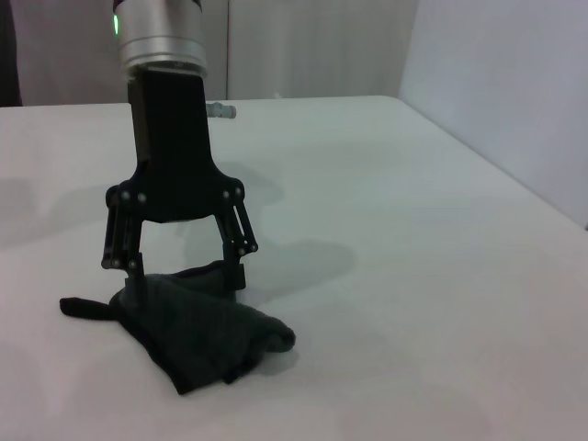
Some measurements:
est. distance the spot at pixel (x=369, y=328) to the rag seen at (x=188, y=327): 0.13 m
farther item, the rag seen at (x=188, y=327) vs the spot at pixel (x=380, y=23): the spot at pixel (x=380, y=23)
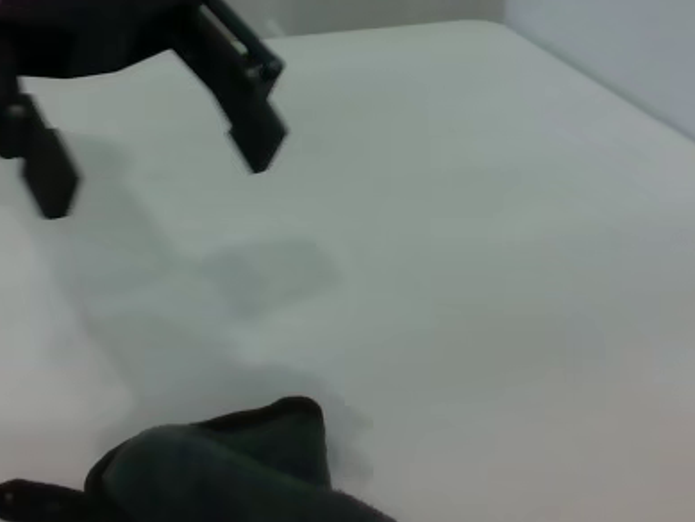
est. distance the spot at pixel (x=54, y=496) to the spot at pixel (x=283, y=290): 0.16 m
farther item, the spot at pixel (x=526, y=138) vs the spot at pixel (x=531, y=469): the spot at pixel (x=526, y=138)
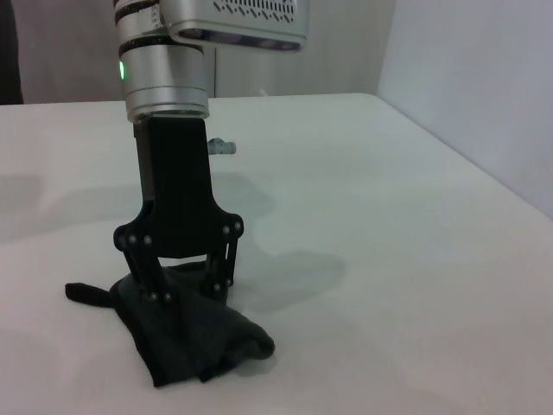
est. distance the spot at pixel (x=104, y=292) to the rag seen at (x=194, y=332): 0.09 m
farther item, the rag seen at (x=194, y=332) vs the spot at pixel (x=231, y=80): the spot at pixel (x=231, y=80)
